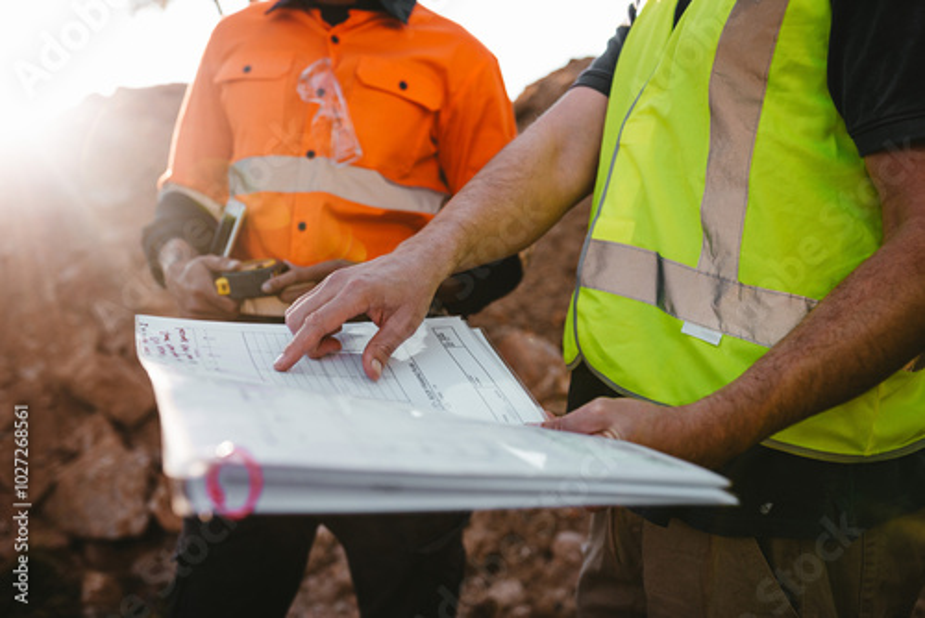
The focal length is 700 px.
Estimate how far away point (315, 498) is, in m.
0.400
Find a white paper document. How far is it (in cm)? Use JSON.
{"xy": [380, 428], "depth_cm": 45.2}
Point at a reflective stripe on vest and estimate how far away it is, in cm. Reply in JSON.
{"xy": [692, 293], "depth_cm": 68.0}
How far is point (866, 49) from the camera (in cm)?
54.6
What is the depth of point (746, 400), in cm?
56.1
